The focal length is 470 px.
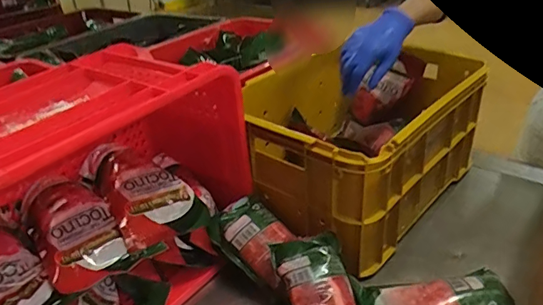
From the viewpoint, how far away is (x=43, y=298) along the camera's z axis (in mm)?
605

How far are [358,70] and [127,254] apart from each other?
0.499 meters

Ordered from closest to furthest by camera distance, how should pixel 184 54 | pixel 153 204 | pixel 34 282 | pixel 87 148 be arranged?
pixel 34 282 < pixel 153 204 < pixel 87 148 < pixel 184 54

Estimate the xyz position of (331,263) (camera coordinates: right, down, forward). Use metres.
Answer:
(0.088, 0.163, 0.697)

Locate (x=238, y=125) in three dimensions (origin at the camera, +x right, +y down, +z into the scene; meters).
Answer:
(-0.057, -0.046, 0.804)

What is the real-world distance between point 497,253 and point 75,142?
71.2 centimetres

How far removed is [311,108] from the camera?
1.133 m

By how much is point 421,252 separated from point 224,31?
880 millimetres

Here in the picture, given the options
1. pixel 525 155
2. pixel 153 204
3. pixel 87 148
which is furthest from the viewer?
pixel 525 155

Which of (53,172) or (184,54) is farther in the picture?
(184,54)

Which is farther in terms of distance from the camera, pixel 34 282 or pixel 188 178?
pixel 188 178

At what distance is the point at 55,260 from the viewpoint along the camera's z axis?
2.057ft

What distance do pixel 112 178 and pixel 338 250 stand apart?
0.380 metres

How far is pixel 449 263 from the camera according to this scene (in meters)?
0.833

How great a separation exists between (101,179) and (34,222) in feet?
0.394

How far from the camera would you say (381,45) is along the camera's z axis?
85.1cm

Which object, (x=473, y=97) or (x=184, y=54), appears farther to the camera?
(x=184, y=54)

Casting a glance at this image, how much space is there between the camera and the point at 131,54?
93.6 cm

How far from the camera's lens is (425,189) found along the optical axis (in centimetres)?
92.1

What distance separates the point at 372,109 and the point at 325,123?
0.132m

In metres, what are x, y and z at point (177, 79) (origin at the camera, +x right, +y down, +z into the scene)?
(-0.139, -0.108, 0.700)

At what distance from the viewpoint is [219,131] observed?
85.8cm

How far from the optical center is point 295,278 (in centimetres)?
68.6
